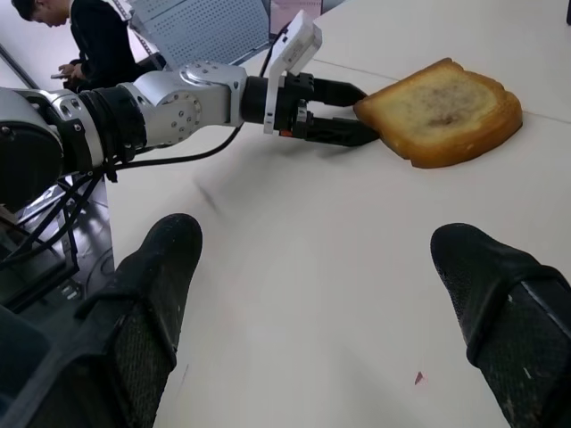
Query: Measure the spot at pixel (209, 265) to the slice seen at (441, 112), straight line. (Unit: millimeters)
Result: The distance is about 247mm.
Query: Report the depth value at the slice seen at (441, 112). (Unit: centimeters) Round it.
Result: 31cm.
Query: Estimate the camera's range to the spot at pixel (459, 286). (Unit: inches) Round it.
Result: Maybe 3in.
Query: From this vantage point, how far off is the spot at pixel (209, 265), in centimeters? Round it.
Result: About 31cm from the camera.
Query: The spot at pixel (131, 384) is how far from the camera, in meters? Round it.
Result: I'd estimate 0.06m.
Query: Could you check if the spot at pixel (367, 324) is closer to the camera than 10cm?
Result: No.
